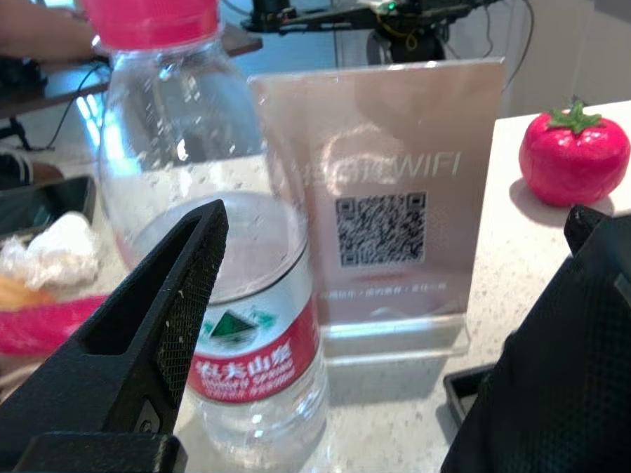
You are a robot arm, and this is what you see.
dist the spot at (x=626, y=205) to the spot at (x=352, y=309)? In centimeters, please.
Answer:
25.6 centimetres
Give me the range from the camera to the spot at (x=626, y=205). In centimeters, please.
Answer:
34.8 centimetres
Assess if the spot at (x=352, y=309) is at a larger distance from the camera than the spot at (x=556, y=14).
Answer:
nope
